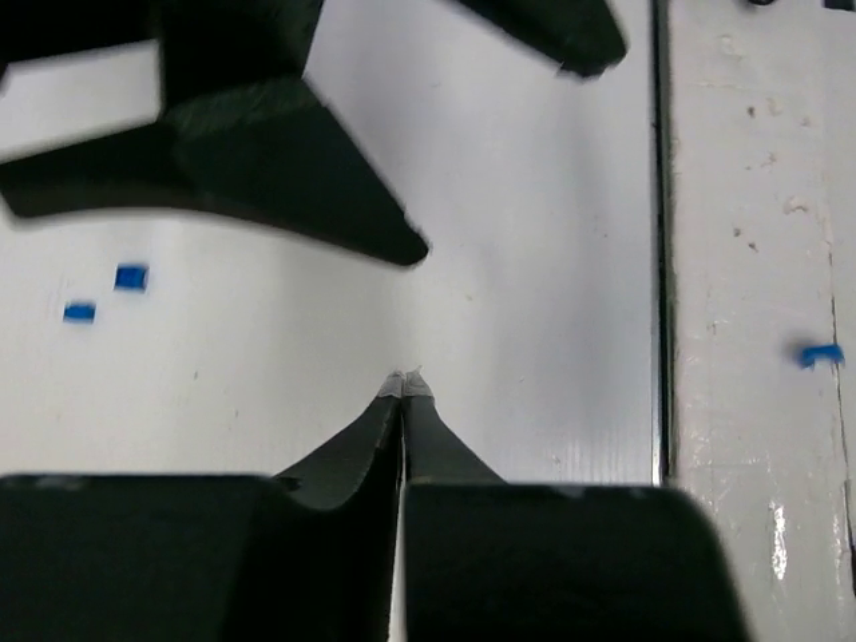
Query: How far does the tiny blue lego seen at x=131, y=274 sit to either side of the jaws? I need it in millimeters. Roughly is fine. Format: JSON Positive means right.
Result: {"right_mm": -190}
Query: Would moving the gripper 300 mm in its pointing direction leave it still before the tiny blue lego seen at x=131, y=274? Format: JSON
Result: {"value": false}
